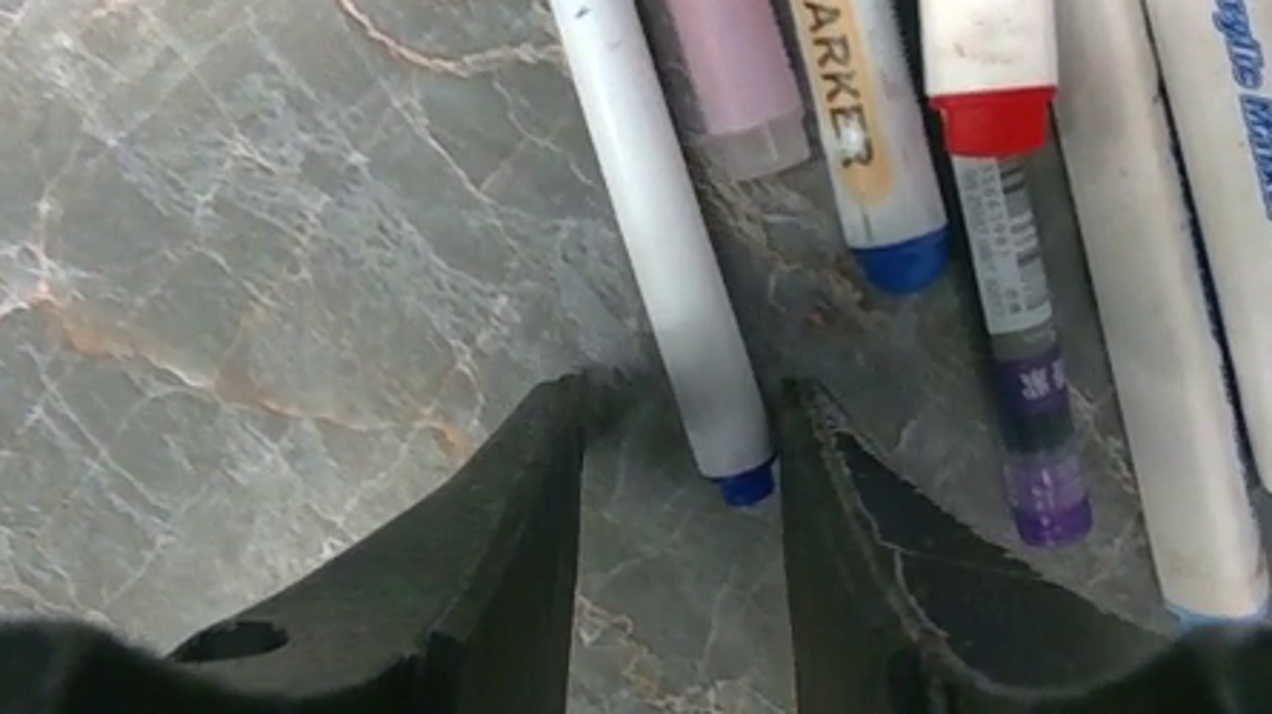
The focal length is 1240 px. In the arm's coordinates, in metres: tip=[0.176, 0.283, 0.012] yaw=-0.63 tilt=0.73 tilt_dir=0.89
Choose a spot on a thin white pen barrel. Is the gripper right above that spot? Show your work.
Thin white pen barrel: at (644, 175)
Where the gripper would land: (681, 402)
Error right in the image ≈ -0.004 m
Error up in the image ≈ 0.028 m
Image right, in the arm's axes = (cos(yaw), sin(yaw)) = (cos(-0.63), sin(-0.63)) = (0.808, -0.589)
Image up, in the arm's axes = (-sin(yaw), cos(yaw)) = (0.589, 0.808)
Move = error right × image right + error up × image up = -0.004 × (0.808, -0.589) + 0.028 × (0.589, 0.808) = (0.013, 0.025) m
Goal = tip + move = (0.176, 0.283) + (0.013, 0.025) = (0.189, 0.308) m
Length of the move = √(0.013² + 0.025²) = 0.028 m
Lined up (within 0.02 m)? 0.028 ≥ 0.02, so no
